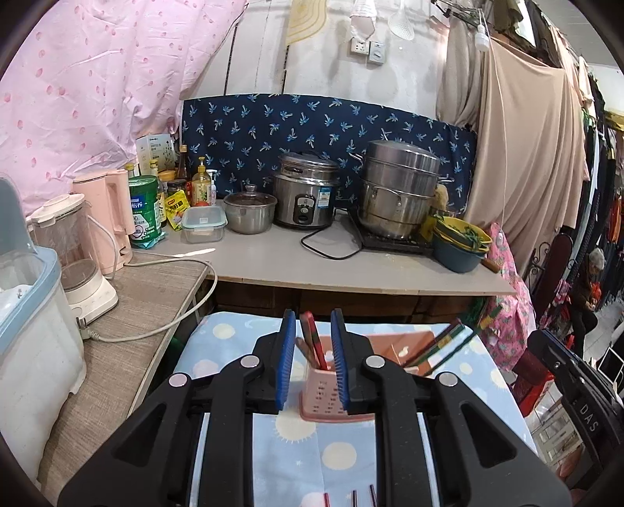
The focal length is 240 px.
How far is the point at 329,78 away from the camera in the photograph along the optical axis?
93.1 centimetres

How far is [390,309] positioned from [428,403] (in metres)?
0.780

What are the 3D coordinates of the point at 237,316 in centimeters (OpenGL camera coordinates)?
(-16.7, -14.3, -50.2)

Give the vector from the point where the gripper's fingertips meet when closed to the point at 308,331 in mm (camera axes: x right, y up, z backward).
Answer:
(-3, -35, -74)

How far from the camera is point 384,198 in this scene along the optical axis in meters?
0.746

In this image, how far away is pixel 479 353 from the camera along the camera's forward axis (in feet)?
1.442

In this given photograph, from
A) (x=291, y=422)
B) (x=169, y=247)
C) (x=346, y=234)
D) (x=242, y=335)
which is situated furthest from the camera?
(x=346, y=234)

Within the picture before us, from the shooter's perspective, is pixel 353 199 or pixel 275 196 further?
pixel 353 199

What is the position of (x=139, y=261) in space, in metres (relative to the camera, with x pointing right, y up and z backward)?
(-0.456, -0.025, -0.509)

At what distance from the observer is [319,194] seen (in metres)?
0.816

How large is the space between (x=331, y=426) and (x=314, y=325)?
22.6 cm

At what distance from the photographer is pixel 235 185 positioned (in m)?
1.123

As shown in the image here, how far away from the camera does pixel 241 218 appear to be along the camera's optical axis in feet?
2.531

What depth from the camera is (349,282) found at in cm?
62.0

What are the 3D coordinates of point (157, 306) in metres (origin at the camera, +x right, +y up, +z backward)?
(-0.306, -0.107, -0.393)

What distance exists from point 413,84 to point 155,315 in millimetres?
1411

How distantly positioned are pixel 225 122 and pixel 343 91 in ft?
1.896

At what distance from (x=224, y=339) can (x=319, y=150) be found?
2.840 ft

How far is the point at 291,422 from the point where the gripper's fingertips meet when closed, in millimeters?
286

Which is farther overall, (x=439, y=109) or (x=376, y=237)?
(x=439, y=109)

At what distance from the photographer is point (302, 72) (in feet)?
2.986

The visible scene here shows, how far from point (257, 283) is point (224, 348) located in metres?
0.201

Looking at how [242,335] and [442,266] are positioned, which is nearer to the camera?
[242,335]

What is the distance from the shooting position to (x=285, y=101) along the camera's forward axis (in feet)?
2.899

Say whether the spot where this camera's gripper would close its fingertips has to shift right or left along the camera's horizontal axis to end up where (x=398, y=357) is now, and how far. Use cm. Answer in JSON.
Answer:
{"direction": "right", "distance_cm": 13.4}

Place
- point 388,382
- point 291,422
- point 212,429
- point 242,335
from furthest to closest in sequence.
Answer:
1. point 242,335
2. point 291,422
3. point 388,382
4. point 212,429

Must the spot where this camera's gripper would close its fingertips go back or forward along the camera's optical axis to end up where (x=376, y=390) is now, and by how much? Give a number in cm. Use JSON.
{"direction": "back", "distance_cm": 6.2}
